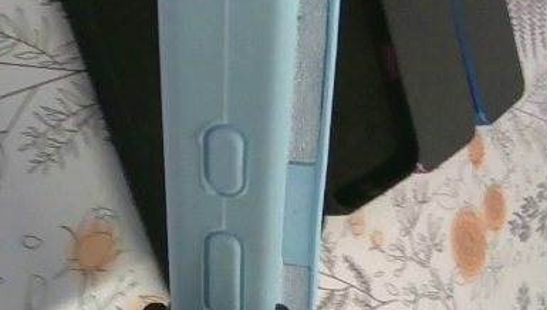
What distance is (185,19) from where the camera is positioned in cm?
5.1

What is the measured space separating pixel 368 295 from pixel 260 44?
0.250 metres

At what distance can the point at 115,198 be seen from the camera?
192 millimetres

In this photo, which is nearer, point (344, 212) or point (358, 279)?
point (344, 212)

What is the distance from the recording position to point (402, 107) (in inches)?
11.83

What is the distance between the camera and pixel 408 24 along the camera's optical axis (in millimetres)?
314

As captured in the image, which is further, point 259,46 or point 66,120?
point 66,120

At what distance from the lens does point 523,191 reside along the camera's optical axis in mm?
420

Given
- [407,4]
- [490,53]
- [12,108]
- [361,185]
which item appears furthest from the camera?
[490,53]

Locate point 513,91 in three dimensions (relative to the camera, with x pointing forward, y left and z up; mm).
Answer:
(404, -150, 41)

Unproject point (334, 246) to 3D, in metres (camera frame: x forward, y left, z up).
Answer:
(0.272, -0.025, -0.039)

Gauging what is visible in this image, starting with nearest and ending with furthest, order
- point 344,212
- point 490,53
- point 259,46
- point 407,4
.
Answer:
point 259,46
point 344,212
point 407,4
point 490,53

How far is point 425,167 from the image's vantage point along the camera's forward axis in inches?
12.53

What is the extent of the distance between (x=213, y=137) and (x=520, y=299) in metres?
0.391

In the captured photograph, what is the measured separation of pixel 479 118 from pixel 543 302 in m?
0.142

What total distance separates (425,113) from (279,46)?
0.915ft

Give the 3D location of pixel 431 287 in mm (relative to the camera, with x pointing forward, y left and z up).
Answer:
(328, -79, -67)

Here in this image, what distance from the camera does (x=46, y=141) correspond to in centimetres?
17.5

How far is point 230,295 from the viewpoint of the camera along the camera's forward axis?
0.064m

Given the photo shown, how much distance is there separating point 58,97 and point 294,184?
0.343ft

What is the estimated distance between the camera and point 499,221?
391 mm

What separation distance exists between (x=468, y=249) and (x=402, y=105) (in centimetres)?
10.7

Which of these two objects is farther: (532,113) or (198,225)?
(532,113)
